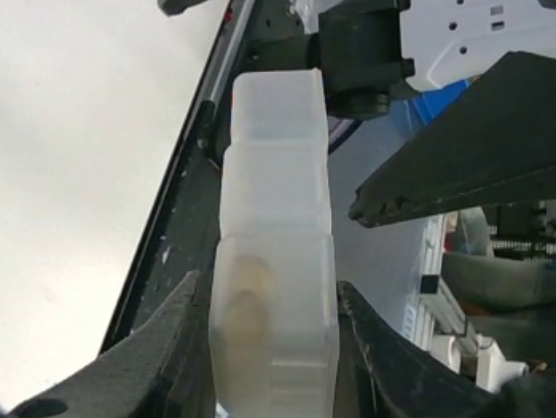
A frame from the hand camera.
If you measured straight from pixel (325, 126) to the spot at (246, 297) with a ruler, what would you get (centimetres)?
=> 5.1 centimetres.
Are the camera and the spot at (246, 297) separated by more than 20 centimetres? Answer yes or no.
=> No.
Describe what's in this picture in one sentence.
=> A black gripper's fingers are on either side of a translucent whitish sectioned container, with a pale flat surface on the left and other robot hardware and clutter on the right.
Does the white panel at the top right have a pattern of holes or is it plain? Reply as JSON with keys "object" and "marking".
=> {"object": "white panel at top right", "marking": "small dark holes"}
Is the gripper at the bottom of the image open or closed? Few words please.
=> Partly open, around a container
